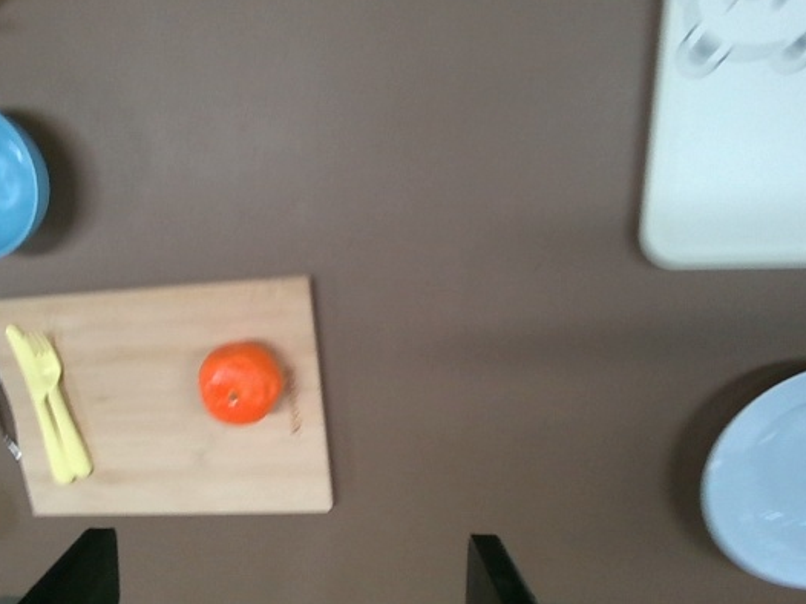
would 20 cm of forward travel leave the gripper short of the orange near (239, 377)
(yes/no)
Yes

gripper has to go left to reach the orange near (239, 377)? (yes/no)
Yes

